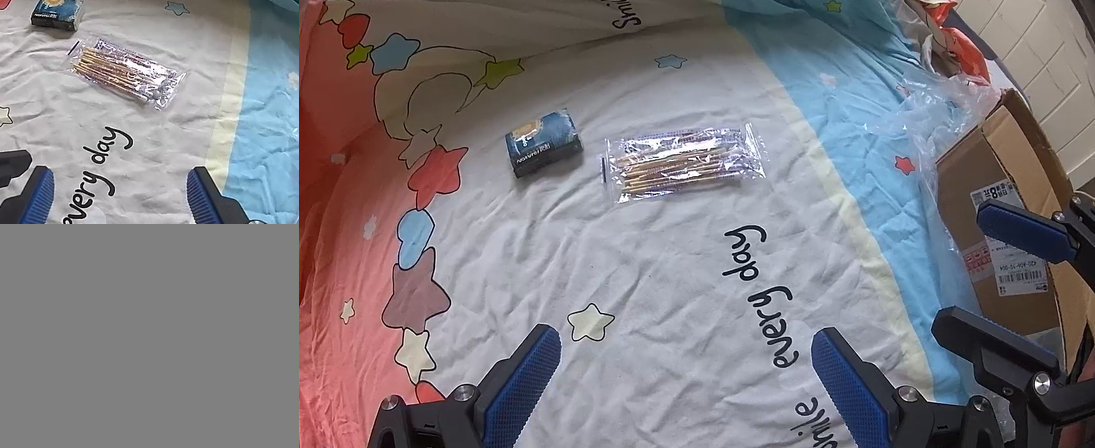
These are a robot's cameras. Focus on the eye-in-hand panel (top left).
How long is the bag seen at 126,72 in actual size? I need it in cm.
approx. 13.9cm
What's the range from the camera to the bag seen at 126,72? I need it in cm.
approx. 32.0cm
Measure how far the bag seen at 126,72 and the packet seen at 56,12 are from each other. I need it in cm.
approx. 12.6cm
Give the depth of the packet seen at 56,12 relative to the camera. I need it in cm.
approx. 34.6cm
